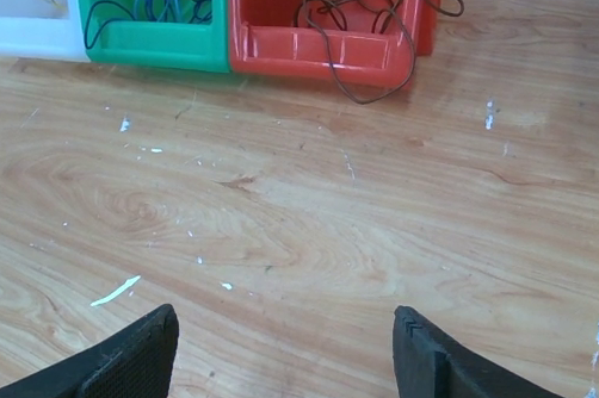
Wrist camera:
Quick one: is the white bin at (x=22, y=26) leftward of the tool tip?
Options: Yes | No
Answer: Yes
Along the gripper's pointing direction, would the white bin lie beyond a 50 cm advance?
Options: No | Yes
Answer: No
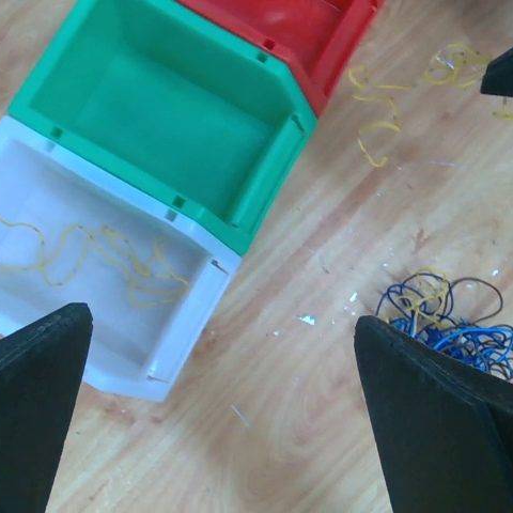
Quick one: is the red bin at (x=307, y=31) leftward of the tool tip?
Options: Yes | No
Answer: No
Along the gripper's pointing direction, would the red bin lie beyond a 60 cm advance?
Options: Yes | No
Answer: No
